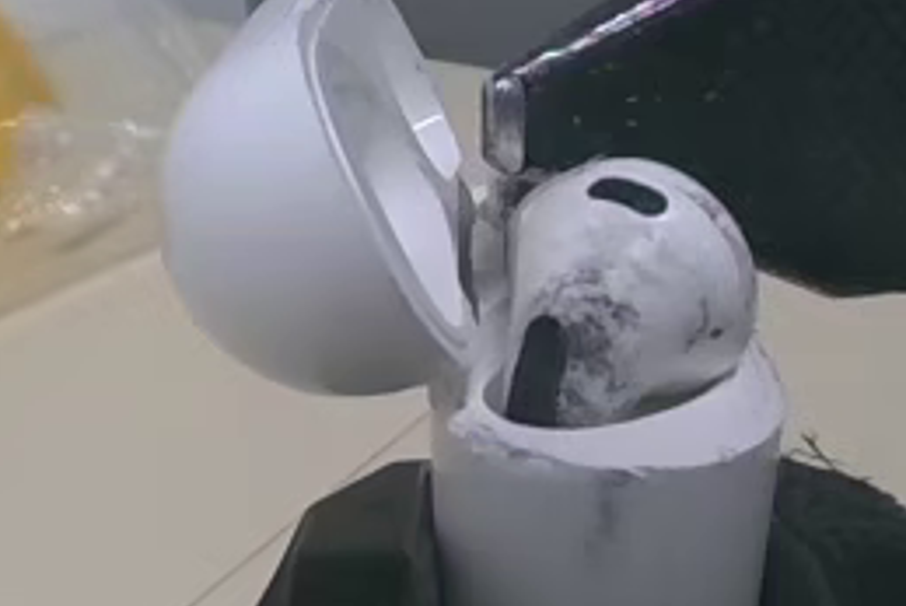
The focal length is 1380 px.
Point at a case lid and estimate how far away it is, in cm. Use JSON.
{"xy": [306, 173], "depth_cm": 7.0}
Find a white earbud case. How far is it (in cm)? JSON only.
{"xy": [610, 597], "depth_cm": 7.3}
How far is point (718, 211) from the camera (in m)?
0.078
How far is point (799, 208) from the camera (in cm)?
9.1
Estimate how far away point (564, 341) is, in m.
0.072
